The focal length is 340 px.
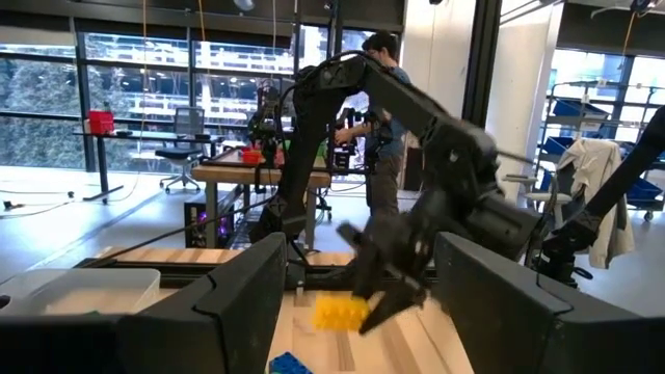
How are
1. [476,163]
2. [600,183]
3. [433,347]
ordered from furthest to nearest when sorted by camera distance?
[600,183] → [433,347] → [476,163]

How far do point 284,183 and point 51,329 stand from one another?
567mm

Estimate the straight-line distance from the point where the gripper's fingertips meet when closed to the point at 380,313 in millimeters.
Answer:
294

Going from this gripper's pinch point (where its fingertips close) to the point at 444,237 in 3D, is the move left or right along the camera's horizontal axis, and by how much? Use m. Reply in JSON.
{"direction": "right", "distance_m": 0.023}

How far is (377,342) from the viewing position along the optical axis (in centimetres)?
51.5

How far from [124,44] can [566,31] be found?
541.4 cm

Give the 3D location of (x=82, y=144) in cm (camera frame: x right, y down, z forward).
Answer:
(-328.8, -59.1, 434.1)

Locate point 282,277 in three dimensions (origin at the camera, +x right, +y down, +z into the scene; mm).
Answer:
(-15, 25, 97)

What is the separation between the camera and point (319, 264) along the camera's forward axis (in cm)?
74.7

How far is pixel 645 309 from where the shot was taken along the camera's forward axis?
2.252 meters

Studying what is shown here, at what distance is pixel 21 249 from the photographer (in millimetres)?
2609

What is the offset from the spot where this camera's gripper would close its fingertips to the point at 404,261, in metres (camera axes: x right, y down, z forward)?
(0.064, 0.056, 0.246)

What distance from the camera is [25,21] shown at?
400.2 centimetres

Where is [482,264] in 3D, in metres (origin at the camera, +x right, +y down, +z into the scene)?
(0.035, 0.018, 0.080)

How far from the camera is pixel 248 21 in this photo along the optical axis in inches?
161.58

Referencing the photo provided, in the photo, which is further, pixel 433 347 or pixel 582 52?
pixel 582 52

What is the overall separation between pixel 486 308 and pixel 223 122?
4.561 m

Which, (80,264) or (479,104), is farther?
(80,264)

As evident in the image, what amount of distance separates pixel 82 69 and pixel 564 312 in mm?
5392

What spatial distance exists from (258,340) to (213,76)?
4.642m

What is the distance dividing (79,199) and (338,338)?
14.458 ft

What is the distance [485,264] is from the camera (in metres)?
0.080

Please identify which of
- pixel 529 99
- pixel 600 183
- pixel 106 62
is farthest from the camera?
pixel 106 62

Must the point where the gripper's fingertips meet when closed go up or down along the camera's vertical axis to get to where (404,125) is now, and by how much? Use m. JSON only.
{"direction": "up", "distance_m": 0.101}

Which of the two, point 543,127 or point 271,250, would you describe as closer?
point 271,250

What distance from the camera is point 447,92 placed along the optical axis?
3.979 metres

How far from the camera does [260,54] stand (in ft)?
13.770
